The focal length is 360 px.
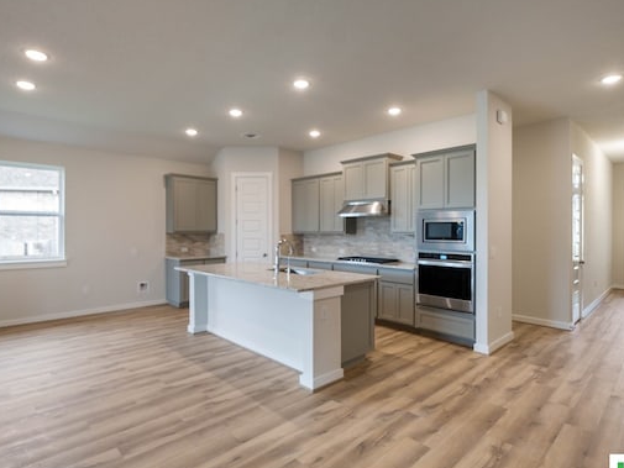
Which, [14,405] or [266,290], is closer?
[14,405]

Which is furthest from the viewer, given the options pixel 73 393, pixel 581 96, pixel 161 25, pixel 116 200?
pixel 116 200

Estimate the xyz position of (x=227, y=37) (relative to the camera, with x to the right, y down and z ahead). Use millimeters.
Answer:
(-648, -1526, 2819)

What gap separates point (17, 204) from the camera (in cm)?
552

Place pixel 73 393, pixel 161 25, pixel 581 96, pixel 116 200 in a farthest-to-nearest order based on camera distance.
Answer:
pixel 116 200, pixel 581 96, pixel 73 393, pixel 161 25

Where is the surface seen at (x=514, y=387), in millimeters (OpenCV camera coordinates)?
(1747, 1317, 3100)

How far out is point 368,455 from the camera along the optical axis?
2221 mm

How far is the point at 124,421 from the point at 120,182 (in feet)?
15.4

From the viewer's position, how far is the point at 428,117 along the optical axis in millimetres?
4854

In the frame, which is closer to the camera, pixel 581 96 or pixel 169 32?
pixel 169 32

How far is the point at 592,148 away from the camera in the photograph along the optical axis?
5981mm

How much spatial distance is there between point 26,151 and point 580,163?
26.9ft

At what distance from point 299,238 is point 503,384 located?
4.54m

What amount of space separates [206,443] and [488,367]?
2671 mm

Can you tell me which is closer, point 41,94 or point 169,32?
point 169,32

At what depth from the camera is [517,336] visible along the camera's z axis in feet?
14.7

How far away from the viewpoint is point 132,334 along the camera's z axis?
15.9ft

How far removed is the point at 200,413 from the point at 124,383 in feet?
3.24

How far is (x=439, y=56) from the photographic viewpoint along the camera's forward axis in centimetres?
305

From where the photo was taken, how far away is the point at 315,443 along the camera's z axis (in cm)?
234

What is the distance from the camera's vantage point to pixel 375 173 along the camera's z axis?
542 centimetres

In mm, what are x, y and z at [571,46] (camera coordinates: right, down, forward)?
(2080, -1504, 2817)

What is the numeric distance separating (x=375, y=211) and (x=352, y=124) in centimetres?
131
